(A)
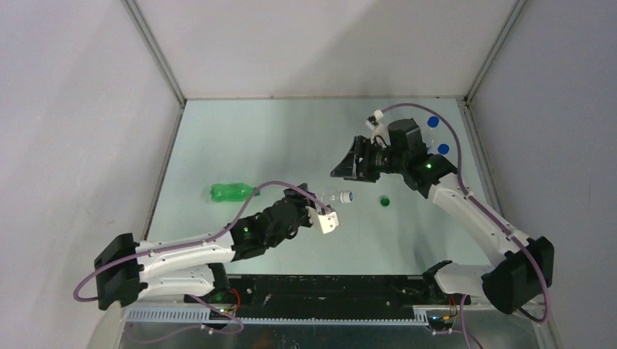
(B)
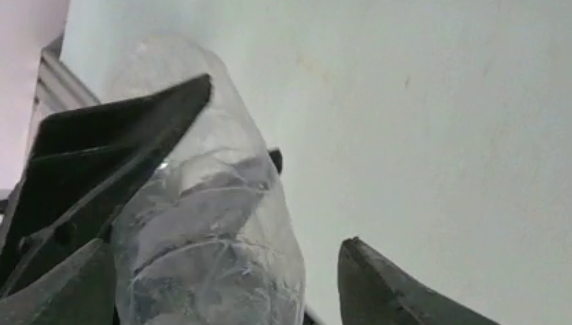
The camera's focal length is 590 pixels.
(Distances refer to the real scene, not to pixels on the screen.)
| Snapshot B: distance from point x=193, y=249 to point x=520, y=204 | 22.4 centimeters. |
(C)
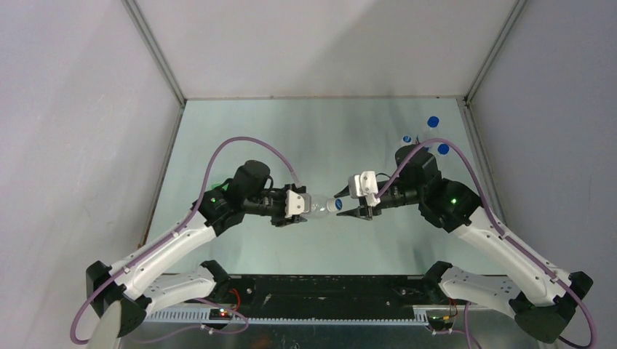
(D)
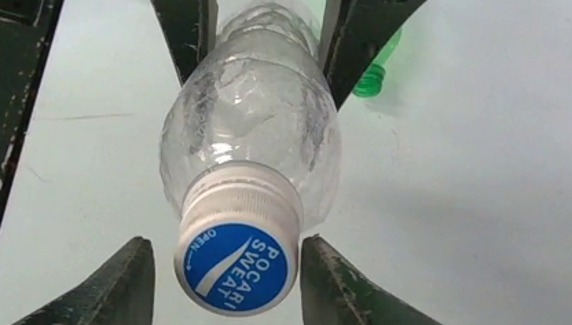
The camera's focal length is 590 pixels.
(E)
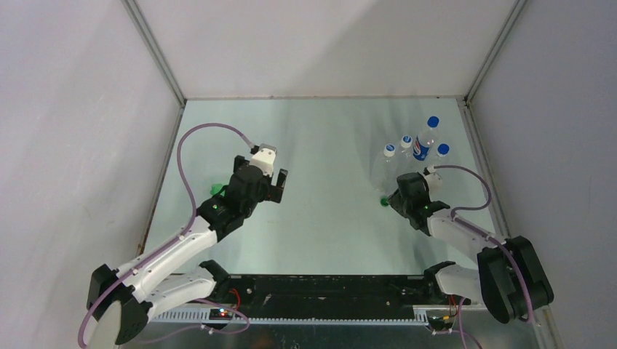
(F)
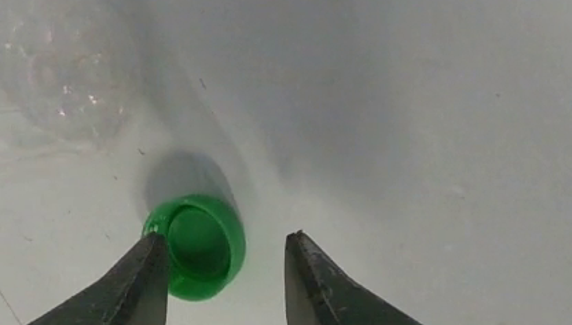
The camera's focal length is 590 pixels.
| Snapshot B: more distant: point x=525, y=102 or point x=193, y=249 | Point x=525, y=102. |
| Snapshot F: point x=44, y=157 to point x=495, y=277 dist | 14.6 centimeters. |
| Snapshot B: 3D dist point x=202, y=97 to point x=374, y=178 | 20.7 centimeters. |
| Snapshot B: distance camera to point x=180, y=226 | 18.9 centimeters. |
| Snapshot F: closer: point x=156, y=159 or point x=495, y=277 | Point x=495, y=277. |
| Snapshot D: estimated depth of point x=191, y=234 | 13.3 centimeters. |
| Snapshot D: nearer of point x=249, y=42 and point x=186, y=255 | Point x=186, y=255. |
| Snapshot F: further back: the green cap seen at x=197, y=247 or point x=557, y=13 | The green cap seen at x=197, y=247. |
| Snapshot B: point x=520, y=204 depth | 34.1 centimeters. |
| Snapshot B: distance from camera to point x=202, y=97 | 22.5 centimeters. |
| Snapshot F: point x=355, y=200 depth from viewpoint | 16.3 centimeters. |
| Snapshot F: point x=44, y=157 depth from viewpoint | 19.7 centimeters. |
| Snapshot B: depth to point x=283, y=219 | 20.9 centimeters. |
